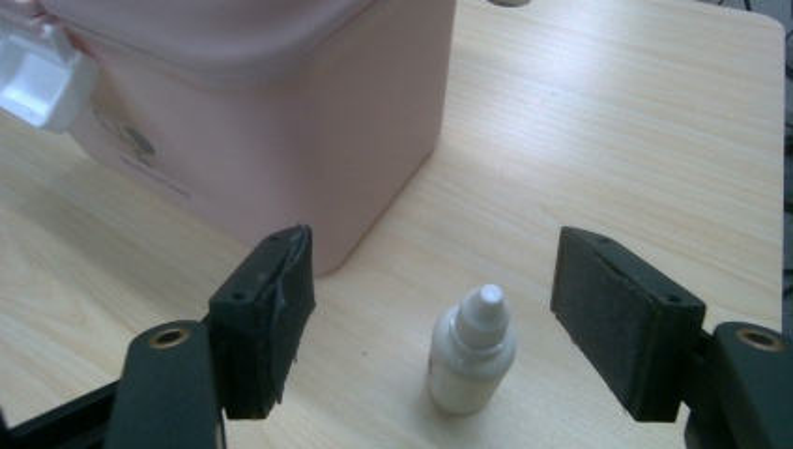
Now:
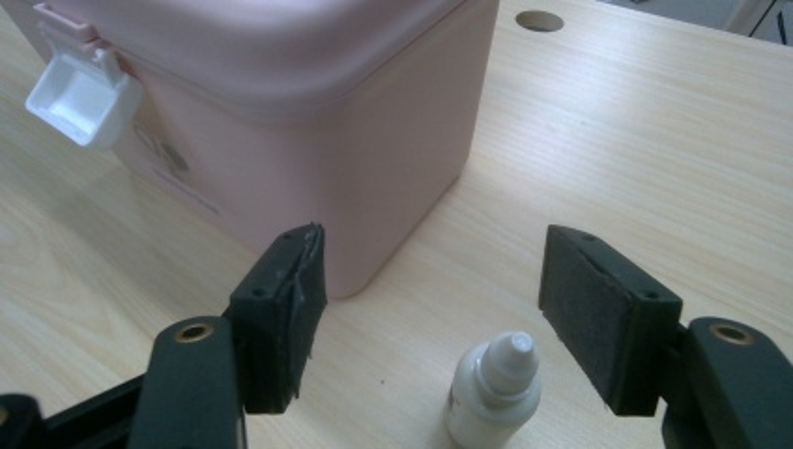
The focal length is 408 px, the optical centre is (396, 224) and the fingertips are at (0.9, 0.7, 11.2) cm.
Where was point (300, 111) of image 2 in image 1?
[259, 74]
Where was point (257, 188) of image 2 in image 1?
[224, 164]
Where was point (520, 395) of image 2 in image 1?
[495, 349]
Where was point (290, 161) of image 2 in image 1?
[255, 132]
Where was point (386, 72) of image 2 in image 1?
[347, 37]
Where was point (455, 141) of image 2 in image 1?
[425, 114]
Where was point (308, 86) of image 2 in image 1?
[265, 48]
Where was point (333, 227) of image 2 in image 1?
[306, 202]
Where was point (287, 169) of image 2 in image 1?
[252, 141]
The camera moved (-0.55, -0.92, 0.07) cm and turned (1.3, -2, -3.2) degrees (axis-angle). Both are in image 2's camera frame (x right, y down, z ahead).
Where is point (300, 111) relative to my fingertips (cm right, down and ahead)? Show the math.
In image 1: (259, 74)
Lens distortion: small
With the camera's turn undone = (259, 74) rotated by (-1.3, 2, 3.2) degrees = (284, 79)
Shift in y = 79 - 111 = -32 px
Pixels from centre = 79 - 224 = -145 px
Depth = (focal length * move down - pixels from centre * move ahead) / shift = (408 * (-0.92) - (-145) * 0.07) / (-32) = (-375.36 - (-10.15)) / (-32) = -365.21 / (-32) = 11.4 cm
Right of the camera = (x - centre x) * depth / focal length = (300 - 396) * 11.4 / 408 = -2.7 cm
Down from the camera = (y - centre y) * depth / focal length = (111 - 224) * 11.4 / 408 = -3.2 cm
Offset = (right, down, depth) - fingertips = (-2.7, -3.2, 11.4) - (0.9, 0.7, 11.2) = (-3.6, -3.9, 0.2) cm
Would the fingertips close on that exact spot? no
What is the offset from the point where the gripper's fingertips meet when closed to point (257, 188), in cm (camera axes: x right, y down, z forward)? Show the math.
In image 1: (224, 164)
Lens distortion: small
With the camera's turn undone = (224, 164) rotated by (-1.3, 2, 3.2) degrees = (244, 165)
Shift in y = 165 - 188 = -23 px
Pixels from centre = 165 - 224 = -59 px
Depth = (focal length * move down - pixels from centre * move ahead) / shift = (408 * (-0.92) - (-59) * 0.07) / (-23) = (-375.36 - (-4.13)) / (-23) = -371.23 / (-23) = 16.1 cm
Right of the camera = (x - centre x) * depth / focal length = (257 - 396) * 16.1 / 408 = -5.5 cm
Down from the camera = (y - centre y) * depth / focal length = (188 - 224) * 16.1 / 408 = -1.4 cm
Offset = (right, down, depth) - fingertips = (-5.5, -1.4, 16.1) - (0.9, 0.7, 11.2) = (-6.4, -2.1, 4.9) cm
Would the fingertips close on that exact spot? no
